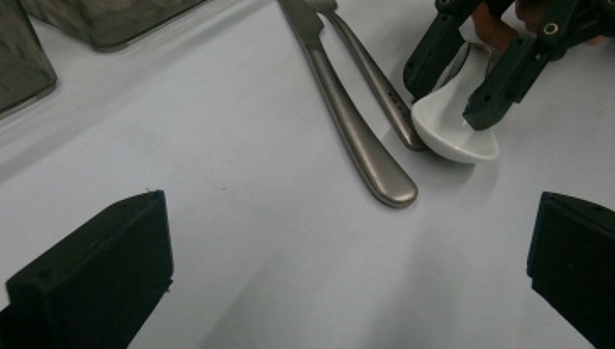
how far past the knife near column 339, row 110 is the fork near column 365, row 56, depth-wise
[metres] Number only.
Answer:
0.032
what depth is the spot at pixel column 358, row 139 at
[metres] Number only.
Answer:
0.171
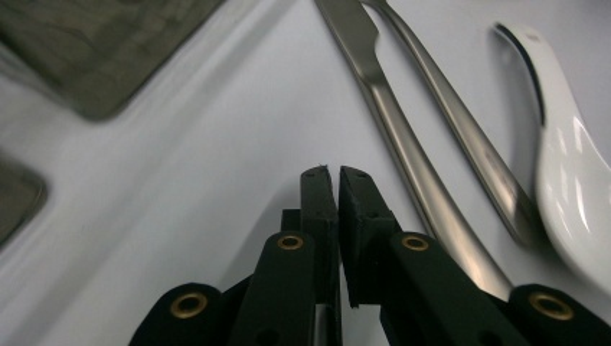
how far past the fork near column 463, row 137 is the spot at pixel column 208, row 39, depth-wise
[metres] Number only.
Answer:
0.021
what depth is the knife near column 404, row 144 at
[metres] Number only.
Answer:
0.122
